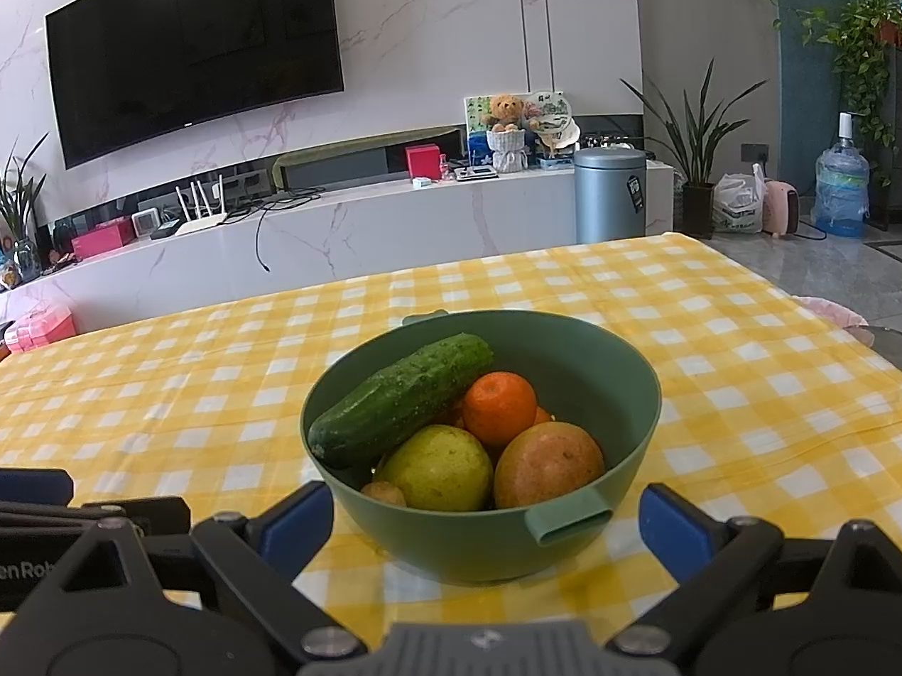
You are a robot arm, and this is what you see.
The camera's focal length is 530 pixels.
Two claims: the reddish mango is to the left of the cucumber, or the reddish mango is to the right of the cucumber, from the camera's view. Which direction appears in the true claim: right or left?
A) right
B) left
A)
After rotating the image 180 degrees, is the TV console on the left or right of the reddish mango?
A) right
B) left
A)
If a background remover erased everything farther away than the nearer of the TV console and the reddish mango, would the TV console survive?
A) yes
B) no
B)
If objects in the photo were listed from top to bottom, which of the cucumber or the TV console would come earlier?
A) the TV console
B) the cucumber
A)
